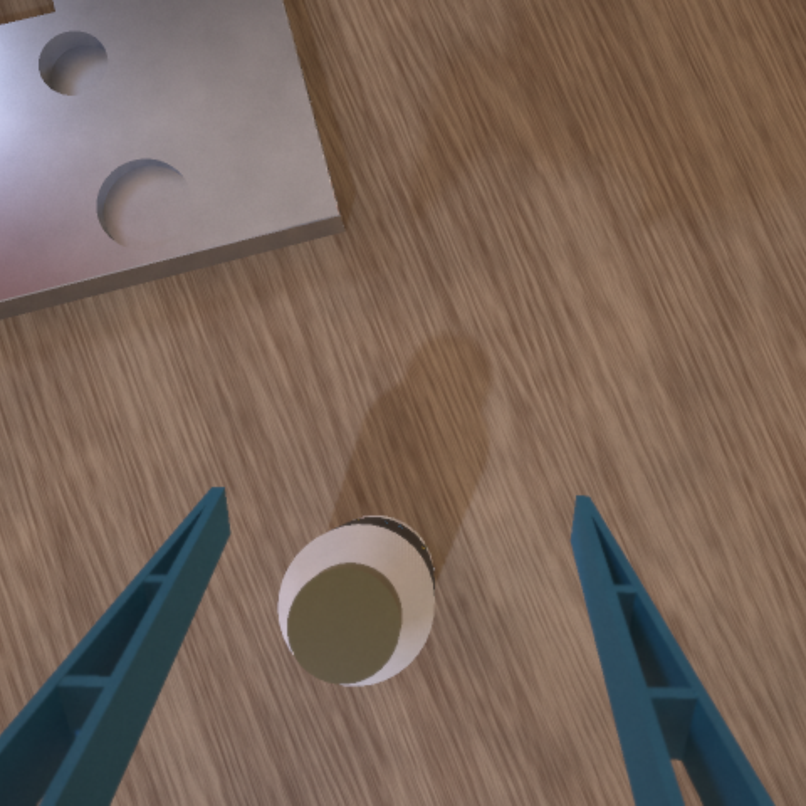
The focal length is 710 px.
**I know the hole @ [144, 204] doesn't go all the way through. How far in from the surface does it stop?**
6 millimeters

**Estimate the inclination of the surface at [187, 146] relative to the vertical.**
90°

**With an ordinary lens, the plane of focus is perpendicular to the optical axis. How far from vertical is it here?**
83°

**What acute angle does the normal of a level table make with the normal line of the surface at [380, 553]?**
61°

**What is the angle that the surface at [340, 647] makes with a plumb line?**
90°

